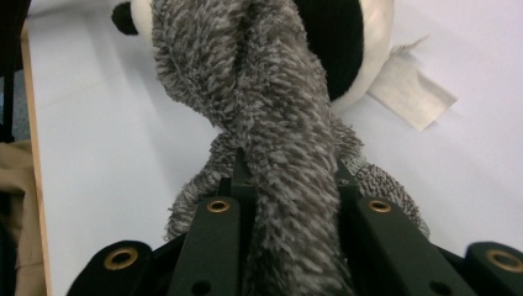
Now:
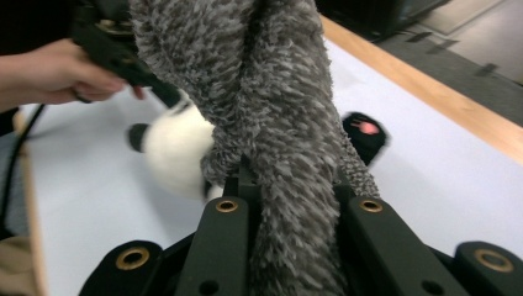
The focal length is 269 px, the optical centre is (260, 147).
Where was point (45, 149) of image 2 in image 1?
[47, 40]
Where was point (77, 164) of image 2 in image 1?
[83, 56]
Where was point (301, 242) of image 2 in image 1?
moved
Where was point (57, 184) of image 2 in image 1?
[60, 75]
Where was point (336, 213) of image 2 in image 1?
on the gripper
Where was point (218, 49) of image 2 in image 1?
moved
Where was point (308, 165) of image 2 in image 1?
moved
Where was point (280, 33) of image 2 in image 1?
moved
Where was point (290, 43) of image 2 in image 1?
moved
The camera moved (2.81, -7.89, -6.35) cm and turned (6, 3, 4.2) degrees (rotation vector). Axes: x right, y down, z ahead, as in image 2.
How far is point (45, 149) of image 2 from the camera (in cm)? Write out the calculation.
Match in image 1: (47, 40)
Lens distortion: small
With the camera's turn undone = (47, 40) rotated by (-6, -3, -4.2) degrees = (24, 84)
Disparity in y = 84 - 149 = -65 px
Pixels from centre = 84 - 147 = -63 px
Depth = (focal length × move down - pixels from centre × move ahead) / disparity = (269 × (-7.89) - (-63) × (-6.35)) / (-65) = (-2122.41 - 400.05) / (-65) = -2522.46 / (-65) = 38.8 cm
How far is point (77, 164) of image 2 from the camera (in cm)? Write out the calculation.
Match in image 1: (83, 56)
Lens distortion: small
With the camera's turn undone = (83, 56) rotated by (-6, -3, -4.2) degrees = (62, 97)
Disparity in y = 97 - 164 = -67 px
Pixels from centre = 97 - 147 = -50 px
Depth = (focal length × move down - pixels from centre × move ahead) / disparity = (269 × (-7.89) - (-50) × (-6.35)) / (-67) = (-2122.41 - 317.5) / (-67) = -2439.91 / (-67) = 36.4 cm
